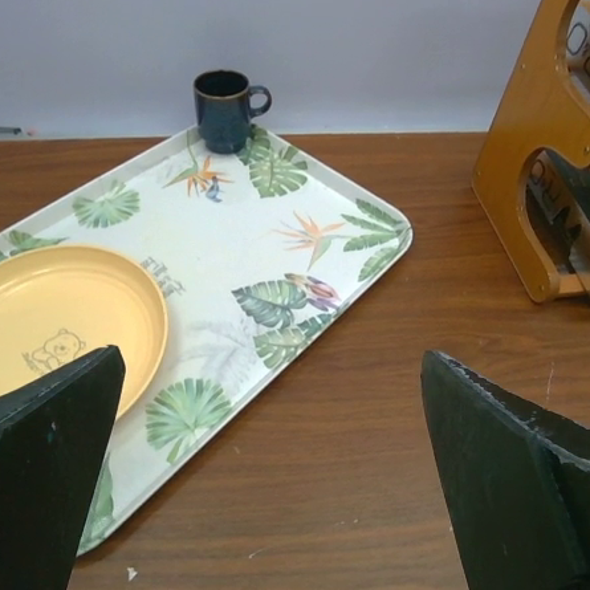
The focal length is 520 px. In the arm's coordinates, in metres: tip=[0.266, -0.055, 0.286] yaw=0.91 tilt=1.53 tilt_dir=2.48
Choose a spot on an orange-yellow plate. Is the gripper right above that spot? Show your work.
Orange-yellow plate: pixel (39, 330)
Going straight down, the gripper lands at: (271, 560)
Error right in the image ~ -0.209 m
Error up in the image ~ 0.176 m
Image right, in the arm's axes = (cos(yaw), sin(yaw)) = (cos(0.91), sin(0.91)) = (0.614, 0.790)
Image up, in the arm's axes = (-sin(yaw), cos(yaw)) = (-0.790, 0.614)
Move = error right * image right + error up * image up = -0.209 * (0.614, 0.790) + 0.176 * (-0.790, 0.614) = (-0.267, -0.057) m
Goal = tip + move = (0.266, -0.055) + (-0.267, -0.057) = (-0.001, -0.112) m
Length of the move = sqrt((-0.267)**2 + (-0.057)**2) = 0.273 m
Lined up (within 0.02 m)? 0.273 >= 0.02, so no
